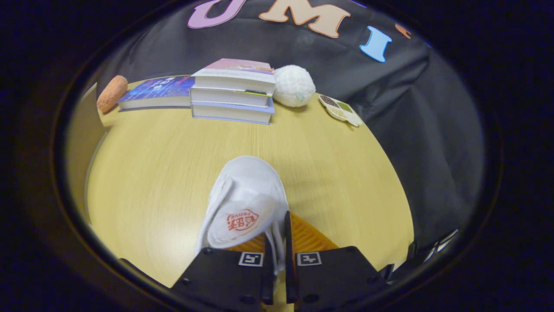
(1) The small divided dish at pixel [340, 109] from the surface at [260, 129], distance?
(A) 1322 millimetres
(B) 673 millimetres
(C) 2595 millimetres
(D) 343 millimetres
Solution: (D) 343 millimetres
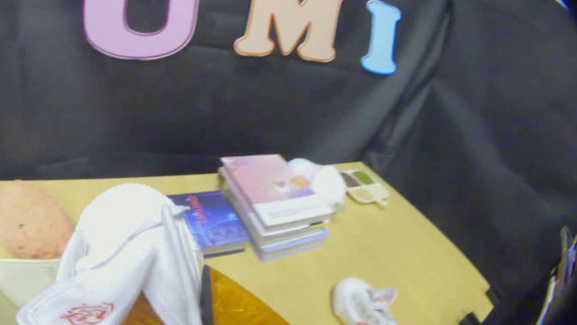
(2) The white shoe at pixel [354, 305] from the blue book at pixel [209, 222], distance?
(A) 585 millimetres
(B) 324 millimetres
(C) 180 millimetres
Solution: (B) 324 millimetres
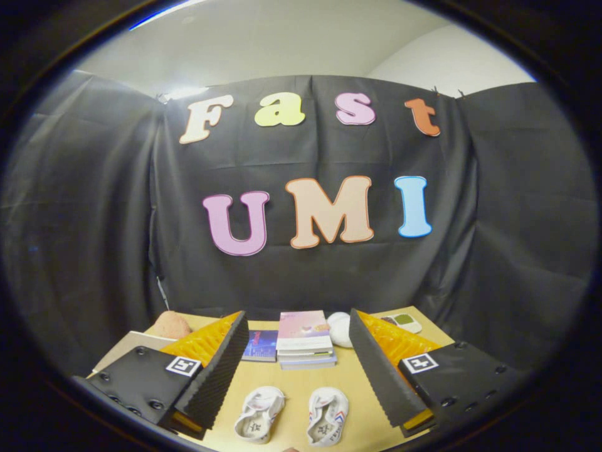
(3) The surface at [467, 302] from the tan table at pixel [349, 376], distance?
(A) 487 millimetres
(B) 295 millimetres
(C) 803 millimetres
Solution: (C) 803 millimetres
